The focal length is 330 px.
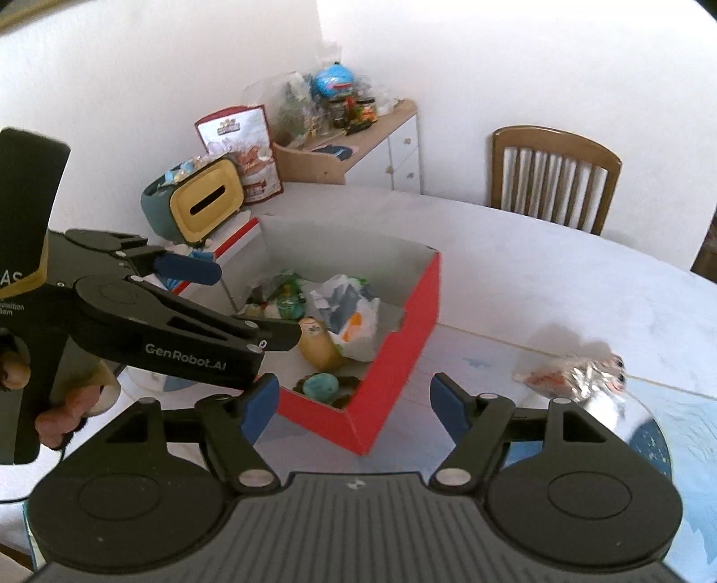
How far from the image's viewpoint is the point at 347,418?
24.3 cm

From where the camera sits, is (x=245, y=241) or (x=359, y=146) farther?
(x=359, y=146)

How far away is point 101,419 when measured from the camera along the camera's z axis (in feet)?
1.192

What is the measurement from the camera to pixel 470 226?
1.808 feet

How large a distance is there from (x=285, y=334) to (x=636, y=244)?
4.637 feet

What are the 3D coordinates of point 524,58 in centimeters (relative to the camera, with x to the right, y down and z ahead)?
(54.1, -77.6, 76.9)

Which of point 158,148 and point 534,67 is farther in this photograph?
point 534,67

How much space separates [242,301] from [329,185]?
0.380m

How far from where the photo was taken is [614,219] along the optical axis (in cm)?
96.8

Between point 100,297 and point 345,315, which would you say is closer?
point 100,297

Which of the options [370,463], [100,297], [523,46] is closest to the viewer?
[100,297]

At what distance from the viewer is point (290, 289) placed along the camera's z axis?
1.470 ft

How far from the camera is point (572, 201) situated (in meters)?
0.935

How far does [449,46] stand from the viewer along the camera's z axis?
2.810 feet

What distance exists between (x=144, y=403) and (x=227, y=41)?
981 mm

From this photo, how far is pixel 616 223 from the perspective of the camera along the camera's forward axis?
97.0cm

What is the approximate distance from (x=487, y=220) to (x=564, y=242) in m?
0.146

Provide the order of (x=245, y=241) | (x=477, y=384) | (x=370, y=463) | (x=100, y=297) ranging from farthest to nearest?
(x=245, y=241)
(x=477, y=384)
(x=370, y=463)
(x=100, y=297)

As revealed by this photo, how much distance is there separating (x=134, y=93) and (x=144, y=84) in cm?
3.3

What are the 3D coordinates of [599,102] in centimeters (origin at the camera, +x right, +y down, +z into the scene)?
(79.3, -64.2, 73.2)

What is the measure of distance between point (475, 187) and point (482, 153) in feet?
0.488

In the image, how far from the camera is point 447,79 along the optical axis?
95.1cm

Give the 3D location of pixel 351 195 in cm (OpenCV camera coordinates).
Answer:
(-0.9, -21.7, 68.1)
